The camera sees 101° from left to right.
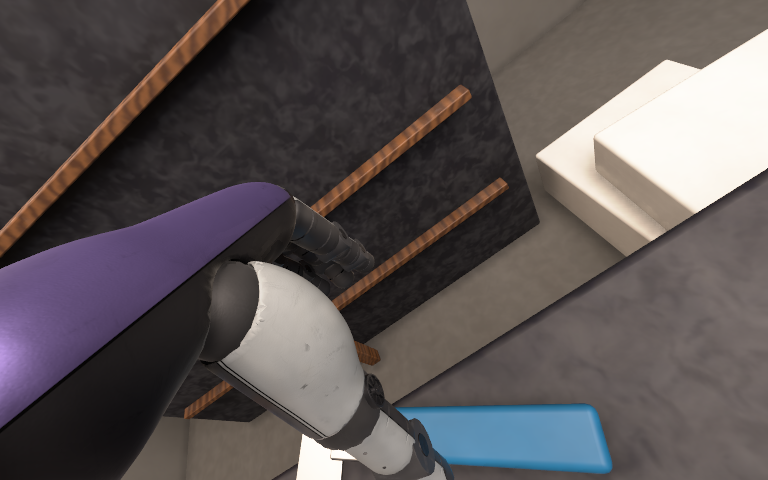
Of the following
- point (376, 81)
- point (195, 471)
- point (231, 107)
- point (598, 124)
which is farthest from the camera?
point (195, 471)

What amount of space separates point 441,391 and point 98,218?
0.749 metres

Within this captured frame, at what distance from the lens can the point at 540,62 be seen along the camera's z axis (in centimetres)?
164.8

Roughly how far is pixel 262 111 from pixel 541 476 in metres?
0.690

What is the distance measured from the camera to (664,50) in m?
1.308

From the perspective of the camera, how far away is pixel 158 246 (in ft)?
0.335

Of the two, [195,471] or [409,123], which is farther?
[195,471]

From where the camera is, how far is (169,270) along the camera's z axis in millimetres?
98

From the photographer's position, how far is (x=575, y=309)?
32.8 cm

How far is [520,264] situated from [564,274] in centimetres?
15.0

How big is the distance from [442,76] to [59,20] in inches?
25.42

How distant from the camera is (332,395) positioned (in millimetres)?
138

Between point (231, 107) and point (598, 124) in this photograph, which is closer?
point (231, 107)

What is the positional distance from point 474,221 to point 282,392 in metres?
1.028

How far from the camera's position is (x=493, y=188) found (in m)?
0.973

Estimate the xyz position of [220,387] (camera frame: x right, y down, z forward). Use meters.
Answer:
(-0.614, 0.554, 1.197)

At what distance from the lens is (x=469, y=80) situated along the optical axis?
2.408 feet

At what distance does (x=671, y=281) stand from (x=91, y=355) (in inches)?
15.91

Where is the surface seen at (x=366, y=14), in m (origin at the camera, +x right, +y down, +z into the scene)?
(-0.032, -0.409, 0.579)

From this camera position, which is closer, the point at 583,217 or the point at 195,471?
the point at 583,217

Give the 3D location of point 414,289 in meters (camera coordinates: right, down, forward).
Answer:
(0.119, 0.193, 1.241)

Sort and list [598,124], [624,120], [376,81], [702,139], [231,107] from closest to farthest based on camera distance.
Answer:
[231,107], [376,81], [702,139], [624,120], [598,124]

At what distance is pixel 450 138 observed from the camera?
0.824 m
